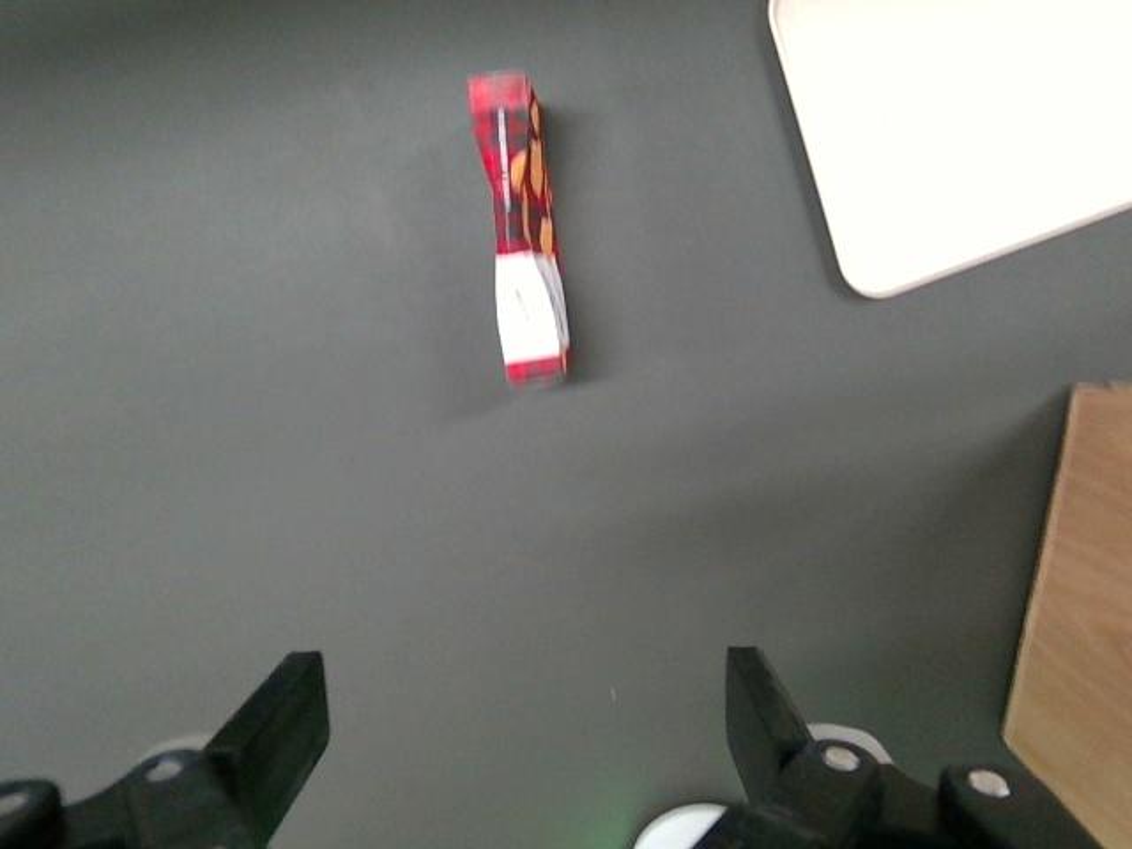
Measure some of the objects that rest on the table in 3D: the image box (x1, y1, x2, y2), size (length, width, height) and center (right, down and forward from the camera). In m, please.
1. red plaid snack packet: [469, 71, 570, 386]; [0.210, 0.047, 0.100]; [-0.031, -0.144, 0.527] m

